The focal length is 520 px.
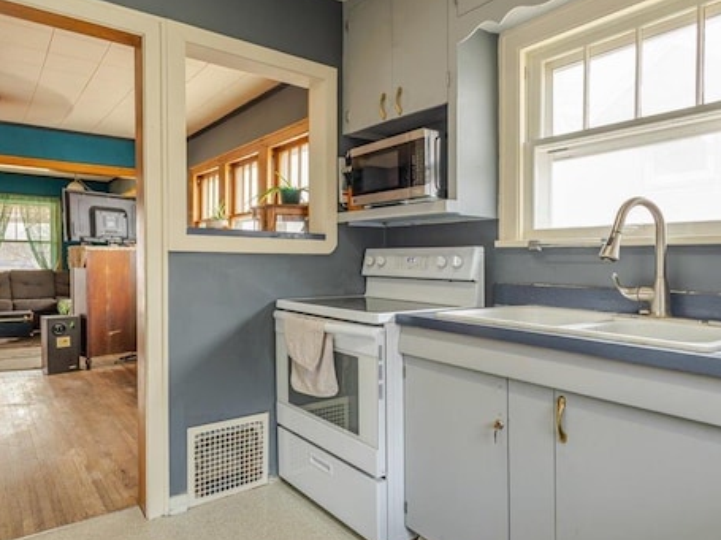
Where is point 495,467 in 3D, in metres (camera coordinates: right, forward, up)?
(0.42, 1.64, -0.63)

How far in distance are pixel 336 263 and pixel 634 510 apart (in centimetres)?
183

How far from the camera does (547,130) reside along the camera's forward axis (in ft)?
7.38

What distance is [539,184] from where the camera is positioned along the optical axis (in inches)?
89.3

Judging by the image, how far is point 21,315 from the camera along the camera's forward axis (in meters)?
7.17

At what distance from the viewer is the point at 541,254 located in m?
2.18

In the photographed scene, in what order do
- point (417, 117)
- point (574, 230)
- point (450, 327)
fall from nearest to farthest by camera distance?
point (450, 327) → point (574, 230) → point (417, 117)

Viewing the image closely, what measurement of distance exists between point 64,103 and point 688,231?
17.0 ft

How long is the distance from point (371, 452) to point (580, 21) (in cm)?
181

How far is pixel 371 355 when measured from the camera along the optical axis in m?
1.94

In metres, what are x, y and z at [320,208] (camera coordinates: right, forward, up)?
(-0.22, 2.77, 0.33)

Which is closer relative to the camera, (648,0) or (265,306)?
(648,0)

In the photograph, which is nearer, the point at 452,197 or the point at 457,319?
the point at 457,319

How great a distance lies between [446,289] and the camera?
95.8 inches

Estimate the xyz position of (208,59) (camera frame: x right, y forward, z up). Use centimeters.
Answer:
(-73, 247, 101)

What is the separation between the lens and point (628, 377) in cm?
130

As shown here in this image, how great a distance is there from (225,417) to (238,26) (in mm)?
1859

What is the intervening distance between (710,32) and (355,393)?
5.65 ft

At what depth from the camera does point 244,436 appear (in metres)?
2.46

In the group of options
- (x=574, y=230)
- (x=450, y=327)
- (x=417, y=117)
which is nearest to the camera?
(x=450, y=327)

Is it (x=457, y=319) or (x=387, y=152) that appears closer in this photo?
(x=457, y=319)

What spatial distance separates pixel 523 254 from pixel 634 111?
652 millimetres

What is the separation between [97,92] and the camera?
4523mm
